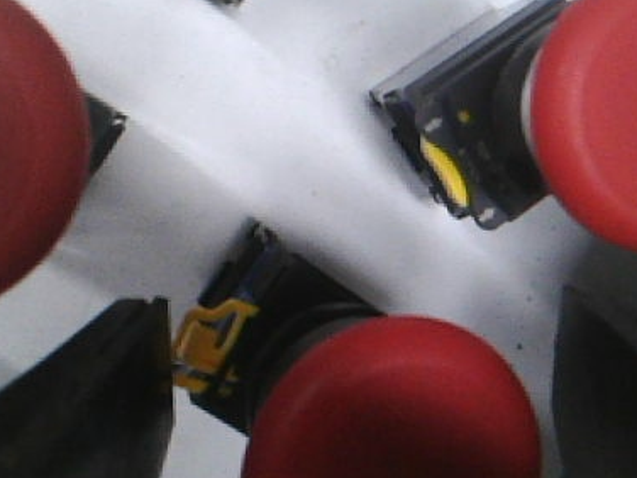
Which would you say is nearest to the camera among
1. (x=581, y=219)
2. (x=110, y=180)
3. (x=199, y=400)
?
(x=581, y=219)

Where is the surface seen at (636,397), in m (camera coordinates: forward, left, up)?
(0.098, -0.037, -0.018)

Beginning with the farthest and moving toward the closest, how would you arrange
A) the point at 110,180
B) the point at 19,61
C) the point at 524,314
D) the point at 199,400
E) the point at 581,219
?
the point at 524,314 → the point at 110,180 → the point at 199,400 → the point at 581,219 → the point at 19,61

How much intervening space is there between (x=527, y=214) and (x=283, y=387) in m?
0.10

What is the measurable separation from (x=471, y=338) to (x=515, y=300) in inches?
3.30

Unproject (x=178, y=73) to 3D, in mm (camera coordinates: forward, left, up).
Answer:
(165, 28, 33)

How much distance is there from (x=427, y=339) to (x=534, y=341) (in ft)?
0.31

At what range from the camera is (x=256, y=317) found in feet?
0.45

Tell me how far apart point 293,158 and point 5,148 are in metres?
0.09

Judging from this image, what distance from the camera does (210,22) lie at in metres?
0.16

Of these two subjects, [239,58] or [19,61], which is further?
[239,58]

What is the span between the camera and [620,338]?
10.3cm

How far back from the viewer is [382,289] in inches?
7.07

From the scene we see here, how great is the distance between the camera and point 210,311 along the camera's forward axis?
0.14 meters

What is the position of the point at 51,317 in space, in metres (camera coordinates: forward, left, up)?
(0.166, 0.051, -0.015)

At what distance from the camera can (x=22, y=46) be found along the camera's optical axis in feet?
0.29

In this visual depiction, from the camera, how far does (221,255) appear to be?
0.562 ft

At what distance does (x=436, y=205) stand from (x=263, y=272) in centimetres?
5.3

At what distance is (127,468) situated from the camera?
0.10 meters

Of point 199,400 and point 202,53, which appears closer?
point 199,400

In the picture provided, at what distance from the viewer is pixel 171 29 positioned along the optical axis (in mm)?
163

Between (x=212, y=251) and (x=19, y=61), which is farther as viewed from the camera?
(x=212, y=251)

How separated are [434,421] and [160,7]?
10.1cm
